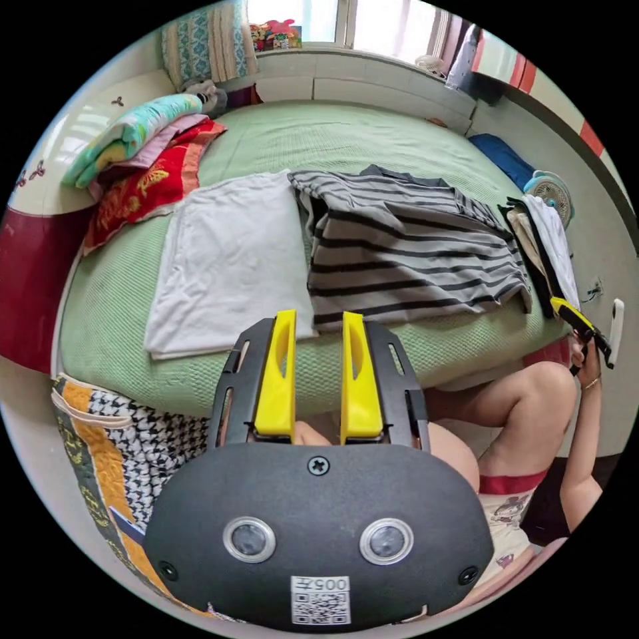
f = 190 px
What's the z-distance of the surface at (263, 234) from the camera?
Answer: Approx. 11.1 inches.
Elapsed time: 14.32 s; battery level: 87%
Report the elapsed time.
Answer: 14.32 s
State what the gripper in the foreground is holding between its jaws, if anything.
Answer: Nothing
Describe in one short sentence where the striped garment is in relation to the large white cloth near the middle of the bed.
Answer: The striped garment is to the right of the large white cloth.
Range to the folded white cloth at (233, 259)?
Answer: Approx. 10.7 inches.
Of the two, the surface at (468, 308) and the surface at (269, 414), which is closest to the camera?
Answer: The surface at (269, 414).
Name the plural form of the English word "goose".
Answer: Geese
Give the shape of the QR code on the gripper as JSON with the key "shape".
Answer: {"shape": "square"}
